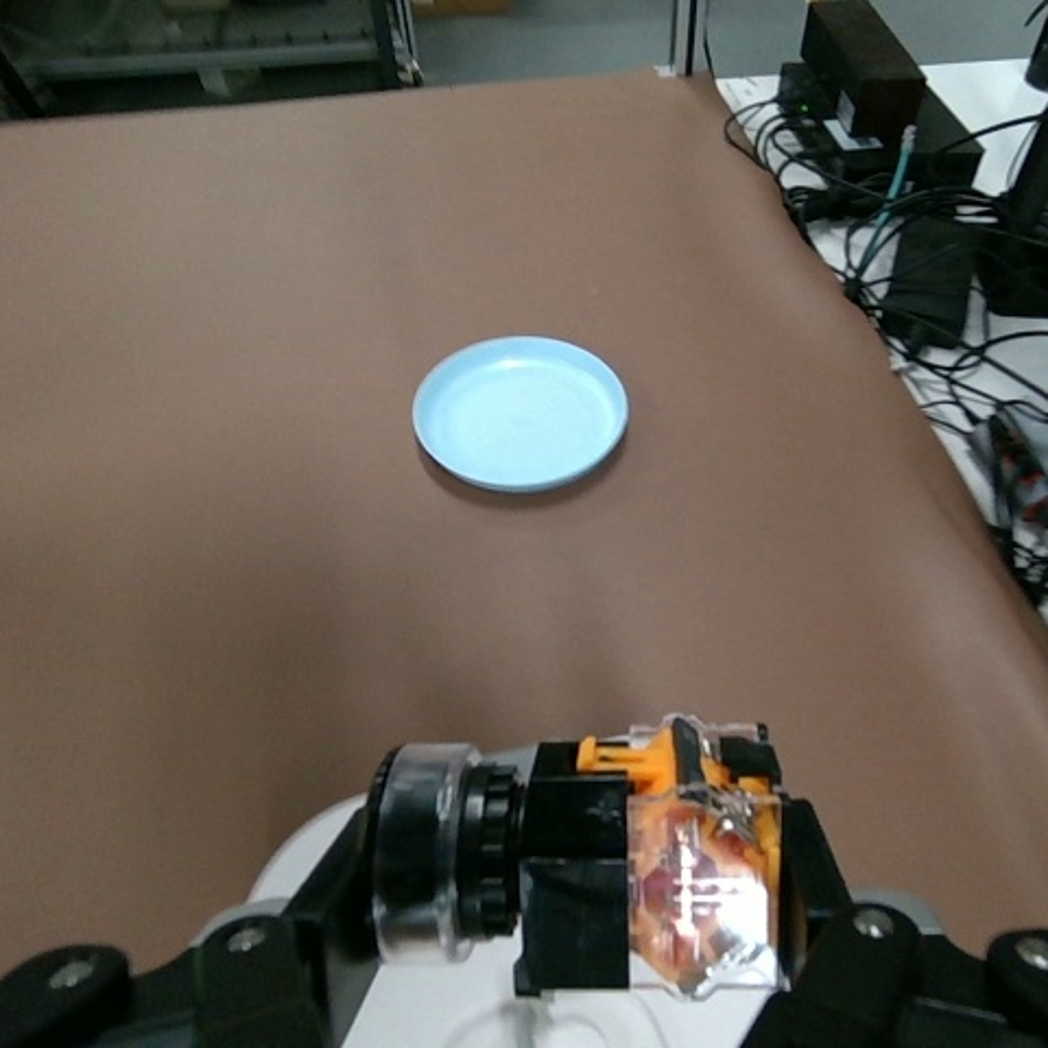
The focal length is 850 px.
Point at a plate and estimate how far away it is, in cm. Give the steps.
Position in the image: (525, 413)
Endpoints: (413, 414), (625, 414)
Apparent size = 625 − 413 = 212 px
True size ≈ 18.5 cm
Depth = focal length × true size / apparent size = 850 × 18.5 / 212 = 74.2 cm
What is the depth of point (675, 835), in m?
0.131
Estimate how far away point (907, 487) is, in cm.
73.0
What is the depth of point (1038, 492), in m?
0.689
